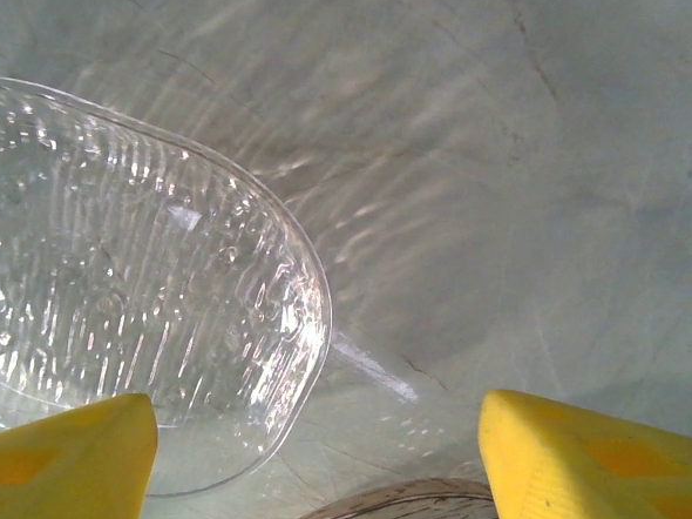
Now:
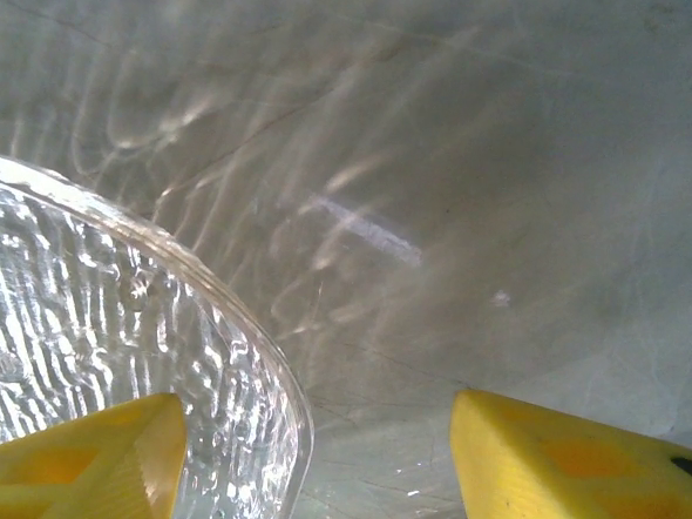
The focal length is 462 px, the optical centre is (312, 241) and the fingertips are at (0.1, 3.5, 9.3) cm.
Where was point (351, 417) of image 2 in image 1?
[329, 379]
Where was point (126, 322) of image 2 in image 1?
[209, 284]
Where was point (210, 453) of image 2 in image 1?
[223, 399]
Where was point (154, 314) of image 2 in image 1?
[230, 278]
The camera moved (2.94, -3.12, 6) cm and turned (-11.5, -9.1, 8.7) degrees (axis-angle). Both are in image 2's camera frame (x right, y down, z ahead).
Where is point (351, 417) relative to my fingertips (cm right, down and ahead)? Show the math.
Same point in image 1: (329, 379)
Lens distortion: small
Without the rotation = (329, 379) rotated by (11.5, 9.1, -8.7) degrees = (415, 275)
Shift in y = 275 - 417 = -142 px
Pixels from centre = 275 - 241 = 34 px
Depth = (focal length * move down - pixels from centre * move ahead) / shift = (462 * (-3.12) - 34 * 6) / (-142) = (-1441.44 - 204) / (-142) = -1645.44 / (-142) = 11.6 cm
Right of the camera = (x - centre x) * depth / focal length = (351 - 312) * 11.6 / 462 = 1.0 cm
Down from the camera = (y - centre y) * depth / focal length = (417 - 241) * 11.6 / 462 = 4.4 cm
From the fingertips = (right, down, depth) - fingertips = (1.0, 4.4, 11.6) - (0.1, 3.5, 9.3) = (0.9, 0.9, 2.3) cm
Between the fingers? no
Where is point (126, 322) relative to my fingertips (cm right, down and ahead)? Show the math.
Same point in image 1: (209, 284)
Lens distortion: small
Without the rotation = (209, 284) rotated by (11.5, 9.1, -8.7) degrees = (285, 200)
Shift in x = 285 - 126 = 159 px
Pixels from centre = 285 - 312 = -27 px
Depth = (focal length * move right - pixels from centre * move ahead) / shift = (462 * 2.94 - (-27) * 6) / 159 = (1358.28 - (-162)) / 159 = 1520.28 / 159 = 9.6 cm
Right of the camera = (x - centre x) * depth / focal length = (126 - 312) * 9.6 / 462 = -3.9 cm
Down from the camera = (y - centre y) * depth / focal length = (322 - 241) * 9.6 / 462 = 1.7 cm
From the fingertips = (right, down, depth) - fingertips = (-3.9, 1.7, 9.6) - (0.1, 3.5, 9.3) = (-4.0, -1.8, 0.3) cm
Between the fingers? maybe
